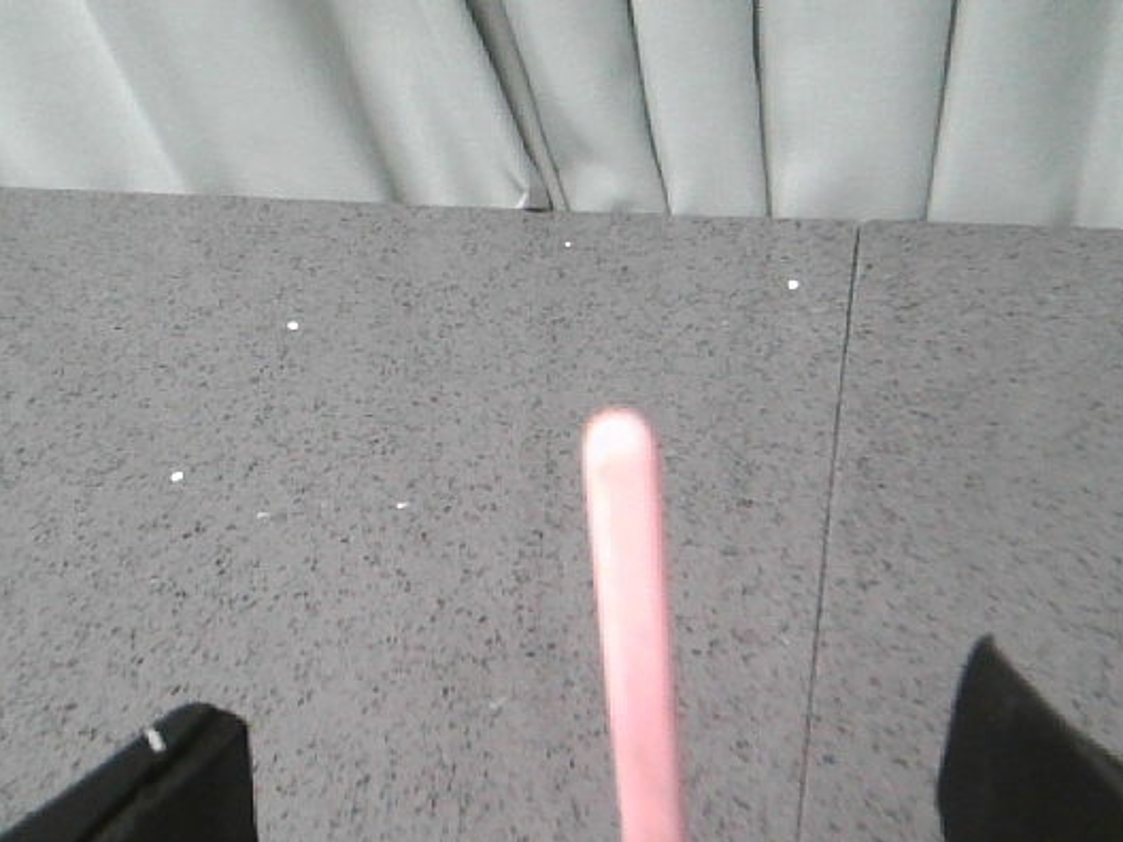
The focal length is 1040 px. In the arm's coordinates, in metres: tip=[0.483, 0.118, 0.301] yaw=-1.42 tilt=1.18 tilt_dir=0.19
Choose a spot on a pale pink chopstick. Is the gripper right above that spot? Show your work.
Pale pink chopstick: pixel (622, 468)
Where the gripper would land: (598, 785)
Gap right in the picture ≈ 0.007 m
Gap up in the picture ≈ 0.011 m
Picture right, in the arm's axes = (cos(yaw), sin(yaw)) = (cos(-1.42), sin(-1.42)) = (0.150, -0.989)
Picture up, in the arm's axes = (-sin(yaw), cos(yaw)) = (0.989, 0.150)
Move = gap right × picture right + gap up × picture up = 0.007 × (0.150, -0.989) + 0.011 × (0.989, 0.150) = (0.012, -0.005) m
Target = tip + move = (0.483, 0.118) + (0.012, -0.005) = (0.495, 0.113) m
Distance to move = √(0.012² + (-0.005)²) = 0.013 m
Lined up (within 0.02 m)? 0.013 < 0.02, so yes
